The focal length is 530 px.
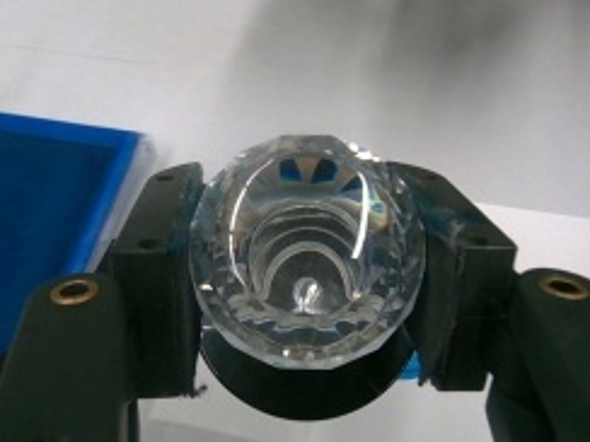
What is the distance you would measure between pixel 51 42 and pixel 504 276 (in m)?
0.259

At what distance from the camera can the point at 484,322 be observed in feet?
0.264

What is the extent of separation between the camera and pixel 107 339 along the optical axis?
6.3cm

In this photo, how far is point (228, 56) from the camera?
25.3cm

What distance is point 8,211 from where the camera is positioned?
0.198 meters

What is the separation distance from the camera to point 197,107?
239 millimetres

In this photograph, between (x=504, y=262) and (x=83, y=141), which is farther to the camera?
(x=83, y=141)

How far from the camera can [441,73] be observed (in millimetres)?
244

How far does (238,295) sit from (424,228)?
32 millimetres

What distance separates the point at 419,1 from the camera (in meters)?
0.266

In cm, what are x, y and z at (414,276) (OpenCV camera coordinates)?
(1.9, 0.9, 8.6)

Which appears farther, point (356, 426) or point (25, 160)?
point (25, 160)

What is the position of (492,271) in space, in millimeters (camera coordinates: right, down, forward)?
(28, 7, 77)

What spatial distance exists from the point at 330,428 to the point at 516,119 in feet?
0.495

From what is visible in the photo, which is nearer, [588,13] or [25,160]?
[25,160]

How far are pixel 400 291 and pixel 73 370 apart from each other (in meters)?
0.050

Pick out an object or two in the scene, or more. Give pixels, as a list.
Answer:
- clear faceted crystal stamp (305,252)

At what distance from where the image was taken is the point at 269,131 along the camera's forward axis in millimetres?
231
